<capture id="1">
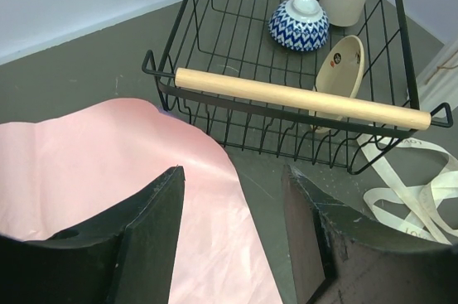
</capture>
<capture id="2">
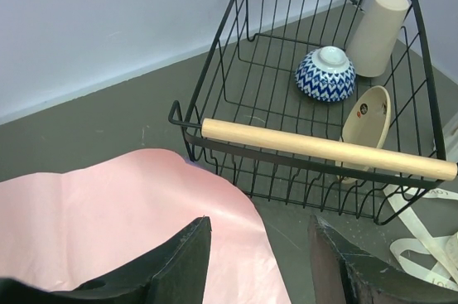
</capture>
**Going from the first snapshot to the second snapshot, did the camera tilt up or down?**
up

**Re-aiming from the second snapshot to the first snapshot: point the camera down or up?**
down

